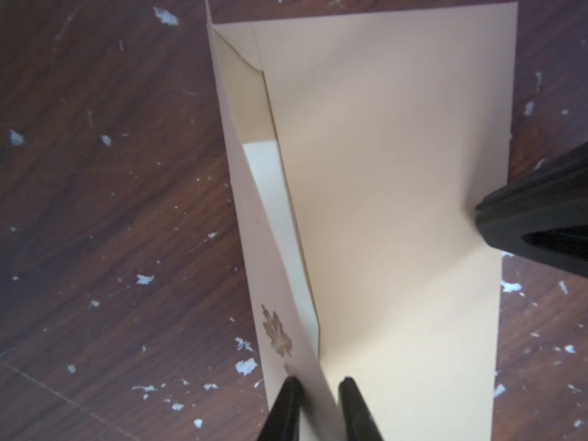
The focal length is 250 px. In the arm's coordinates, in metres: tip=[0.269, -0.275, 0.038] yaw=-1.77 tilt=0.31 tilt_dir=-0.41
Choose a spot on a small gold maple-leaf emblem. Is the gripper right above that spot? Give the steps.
Small gold maple-leaf emblem: at (272, 325)
Going straight down, the gripper lands at: (316, 369)
Gap right in the picture ≈ -0.018 m
Gap up in the picture ≈ 0.012 m
Picture right, in the arm's axes = (cos(yaw), sin(yaw)) = (cos(-1.77), sin(-1.77)) = (-0.198, -0.980)
Picture up, in the arm's axes = (-sin(yaw), cos(yaw)) = (0.980, -0.198)
Move = gap right × picture right + gap up × picture up = -0.018 × (-0.198, -0.980) + 0.012 × (0.980, -0.198) = (0.015, 0.015) m
Goal = tip + move = (0.269, -0.275) + (0.015, 0.015) = (0.284, -0.260) m
Length of the move = √(0.015² + 0.015²) = 0.021 m
Lined up (within 0.02 m)? 0.021 ≥ 0.02, so no
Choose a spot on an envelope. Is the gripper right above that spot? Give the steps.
Envelope: at (365, 105)
Going straight down, the gripper lands at: (316, 369)
Gap right in the picture ≈ 0.019 m
Gap up in the picture ≈ 0.092 m
Picture right, in the arm's axes = (cos(yaw), sin(yaw)) = (cos(-1.77), sin(-1.77)) = (-0.198, -0.980)
Picture up, in the arm's axes = (-sin(yaw), cos(yaw)) = (0.980, -0.198)
Move = gap right × picture right + gap up × picture up = 0.019 × (-0.198, -0.980) + 0.092 × (0.980, -0.198) = (0.086, -0.037) m
Goal = tip + move = (0.269, -0.275) + (0.086, -0.037) = (0.355, -0.312) m
Length of the move = √(0.086² + (-0.037)²) = 0.094 m
Lined up (within 0.02 m)? 0.094 ≥ 0.02, so no
